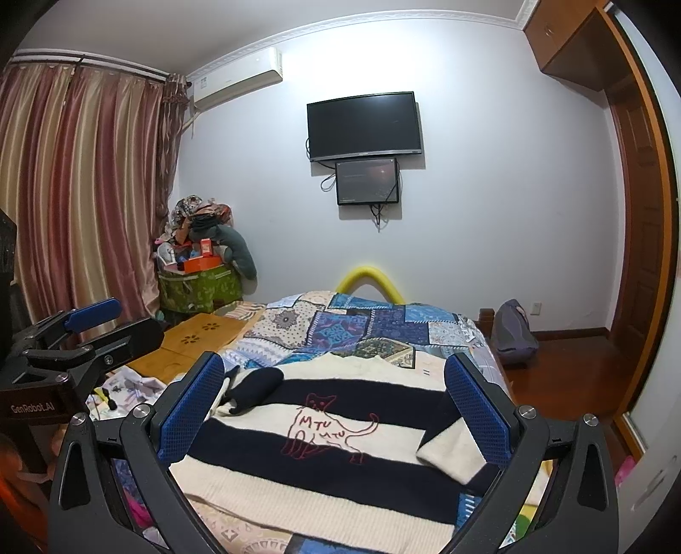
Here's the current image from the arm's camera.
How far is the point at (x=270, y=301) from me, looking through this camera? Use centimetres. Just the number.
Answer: 203.0
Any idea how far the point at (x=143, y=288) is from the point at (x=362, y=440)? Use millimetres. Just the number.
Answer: 1977
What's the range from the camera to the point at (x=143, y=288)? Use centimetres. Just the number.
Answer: 164.1
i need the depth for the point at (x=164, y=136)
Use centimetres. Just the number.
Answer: 167.6
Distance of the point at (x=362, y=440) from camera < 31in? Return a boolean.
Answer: true
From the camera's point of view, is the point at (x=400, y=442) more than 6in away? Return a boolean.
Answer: true
